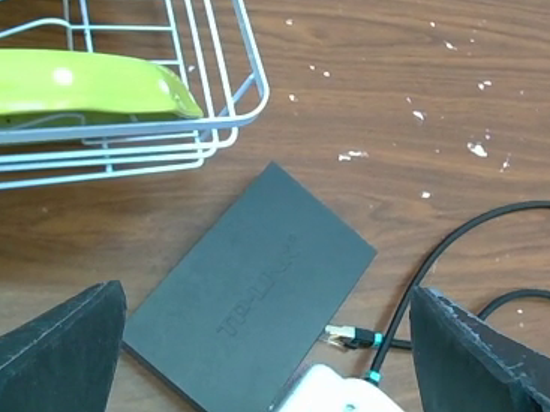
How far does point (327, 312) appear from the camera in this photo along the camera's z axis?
386 mm

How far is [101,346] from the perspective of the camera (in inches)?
5.19

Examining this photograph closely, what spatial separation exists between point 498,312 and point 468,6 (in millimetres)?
311

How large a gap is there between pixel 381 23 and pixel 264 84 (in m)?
0.249

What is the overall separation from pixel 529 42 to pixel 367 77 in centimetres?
21.0

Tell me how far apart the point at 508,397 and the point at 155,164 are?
0.354 m

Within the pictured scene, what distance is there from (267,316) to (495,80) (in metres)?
0.339

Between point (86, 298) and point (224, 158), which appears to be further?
point (224, 158)

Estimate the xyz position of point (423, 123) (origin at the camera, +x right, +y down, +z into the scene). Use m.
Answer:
(0.129, -0.072, 0.502)

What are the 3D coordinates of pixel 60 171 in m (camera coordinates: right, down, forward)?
(-0.141, -0.023, 0.389)

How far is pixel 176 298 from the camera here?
1.176ft

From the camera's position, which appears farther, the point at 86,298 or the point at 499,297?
the point at 499,297

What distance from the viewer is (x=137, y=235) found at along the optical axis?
39.1 cm

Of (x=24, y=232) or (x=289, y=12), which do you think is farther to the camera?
(x=289, y=12)

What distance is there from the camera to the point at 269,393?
35.5 cm

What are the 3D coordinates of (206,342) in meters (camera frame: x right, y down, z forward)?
(-0.041, 0.082, 0.354)

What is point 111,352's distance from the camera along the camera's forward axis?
14.0 centimetres

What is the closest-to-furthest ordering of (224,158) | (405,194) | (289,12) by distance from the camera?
(224,158), (405,194), (289,12)

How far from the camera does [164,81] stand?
0.839 feet

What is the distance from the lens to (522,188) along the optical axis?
0.511 metres

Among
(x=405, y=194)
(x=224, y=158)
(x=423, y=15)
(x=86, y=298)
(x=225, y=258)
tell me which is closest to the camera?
(x=86, y=298)

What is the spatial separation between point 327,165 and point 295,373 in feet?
0.527

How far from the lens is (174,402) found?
0.360 m
